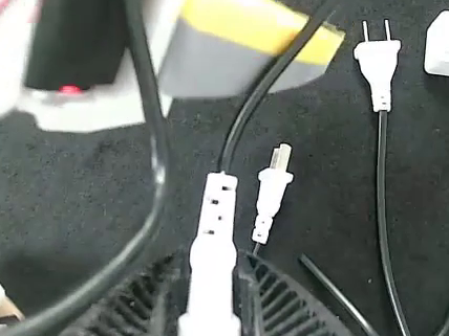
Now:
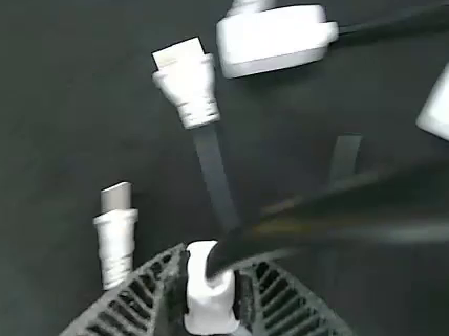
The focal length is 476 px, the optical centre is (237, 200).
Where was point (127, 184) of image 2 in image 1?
[289, 148]
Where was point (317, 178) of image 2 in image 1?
out of view
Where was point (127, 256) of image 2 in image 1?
[271, 217]
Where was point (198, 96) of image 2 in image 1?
[378, 82]
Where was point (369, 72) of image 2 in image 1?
out of view
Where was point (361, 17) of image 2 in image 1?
out of view
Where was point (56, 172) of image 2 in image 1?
[221, 114]
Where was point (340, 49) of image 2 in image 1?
out of view
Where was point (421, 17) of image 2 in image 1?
out of view
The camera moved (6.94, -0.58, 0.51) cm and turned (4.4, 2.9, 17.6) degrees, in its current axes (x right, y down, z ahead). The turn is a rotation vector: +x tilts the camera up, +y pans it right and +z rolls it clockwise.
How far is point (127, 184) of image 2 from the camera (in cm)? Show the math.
In image 1: (289, 148)
Lens distortion: small
Corrected for the turn = (289, 148) rotated by (-4.4, -2.9, -17.6) degrees = (252, 175)
Parallax in x = 252 − 127 = 125 px
Pixels from centre = 252 − 237 = 15 px
Depth = (focal length × move right − pixels from centre × move ahead) ÷ parallax = (476 × 6.94 − 15 × 0.51) ÷ 125 = (3303.44 − 7.65) ÷ 125 = 3295.79 ÷ 125 = 26.4 cm
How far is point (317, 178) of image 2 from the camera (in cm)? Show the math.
In image 1: out of view, so can't triangulate
Depth by eye ≈ 27.2 cm
